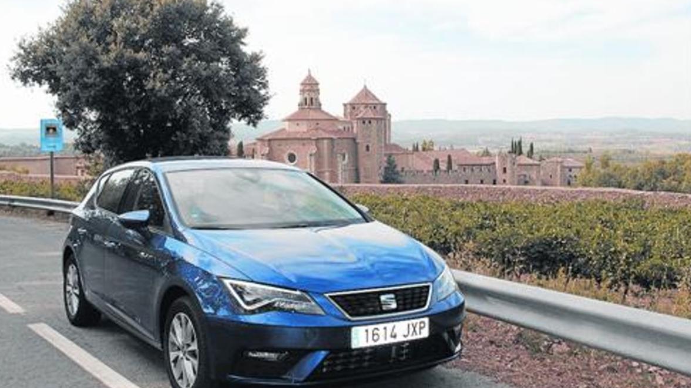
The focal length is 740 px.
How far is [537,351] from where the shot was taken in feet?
18.1

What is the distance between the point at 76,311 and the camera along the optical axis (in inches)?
261

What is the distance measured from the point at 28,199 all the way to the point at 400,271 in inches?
653

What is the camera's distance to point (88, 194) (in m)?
6.91

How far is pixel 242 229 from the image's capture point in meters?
4.85

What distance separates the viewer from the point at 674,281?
796cm

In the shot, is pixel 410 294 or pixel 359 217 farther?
pixel 359 217

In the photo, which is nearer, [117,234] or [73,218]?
[117,234]

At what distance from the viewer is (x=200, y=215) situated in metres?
5.03

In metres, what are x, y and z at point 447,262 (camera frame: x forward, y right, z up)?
(8.48, 1.18, -0.79)

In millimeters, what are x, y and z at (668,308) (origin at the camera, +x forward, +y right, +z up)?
(6303, 2766, -984)

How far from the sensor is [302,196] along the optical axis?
5.65 m

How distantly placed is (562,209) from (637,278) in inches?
279

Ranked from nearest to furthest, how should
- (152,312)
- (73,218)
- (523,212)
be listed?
(152,312) → (73,218) → (523,212)

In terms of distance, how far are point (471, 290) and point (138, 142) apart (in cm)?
2205

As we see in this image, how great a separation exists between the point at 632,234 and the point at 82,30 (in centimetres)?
2009

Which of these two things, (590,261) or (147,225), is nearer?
(147,225)

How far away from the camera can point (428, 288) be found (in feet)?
14.3

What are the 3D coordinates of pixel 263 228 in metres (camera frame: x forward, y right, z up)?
(4.90, -0.55, -0.23)

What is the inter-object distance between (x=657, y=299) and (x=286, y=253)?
420 centimetres

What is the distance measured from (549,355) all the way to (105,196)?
154 inches

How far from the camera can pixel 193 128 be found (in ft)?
82.5

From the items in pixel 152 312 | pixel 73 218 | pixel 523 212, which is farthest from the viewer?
pixel 523 212
